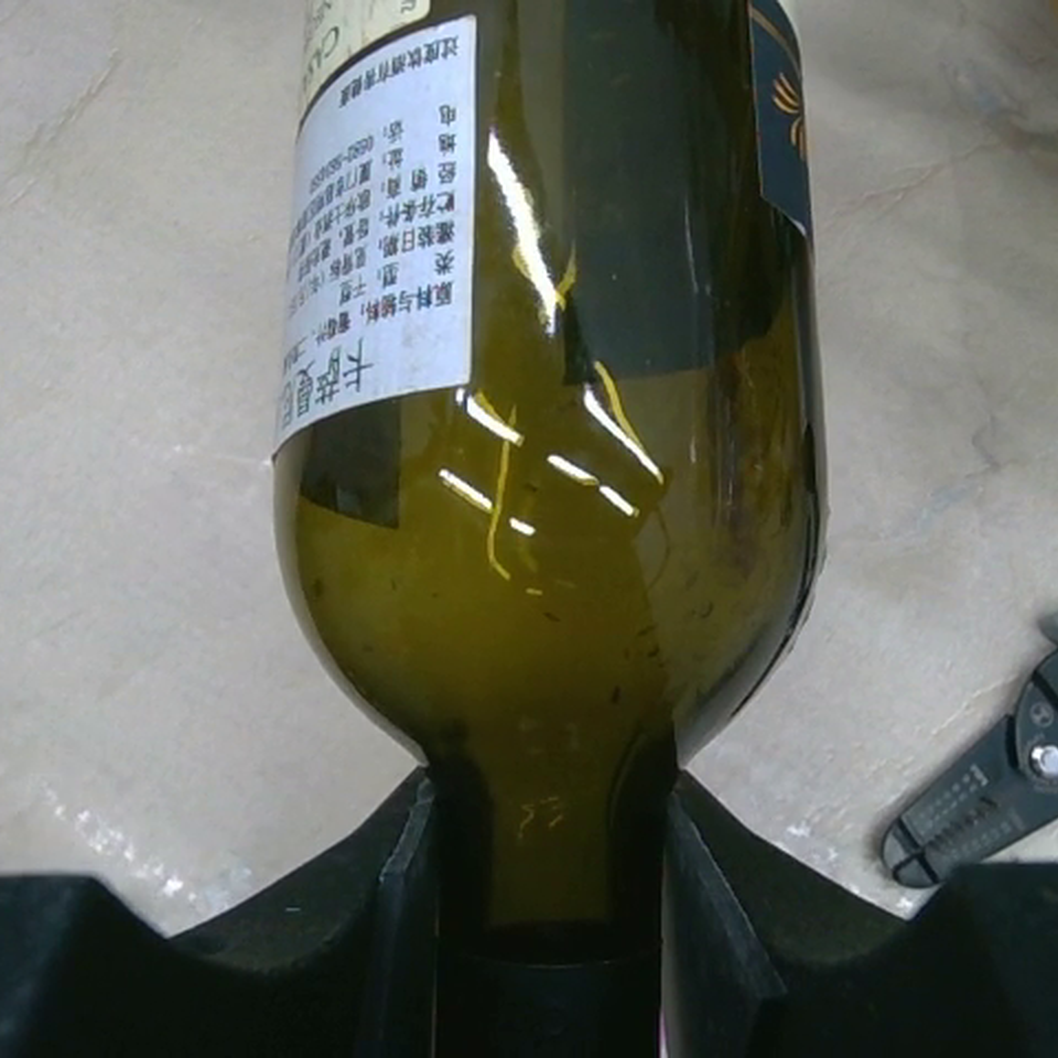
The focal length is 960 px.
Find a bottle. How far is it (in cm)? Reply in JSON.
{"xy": [547, 479], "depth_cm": 10.2}
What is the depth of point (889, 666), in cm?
25.7
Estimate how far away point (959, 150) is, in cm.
28.9
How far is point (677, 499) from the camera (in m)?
0.105
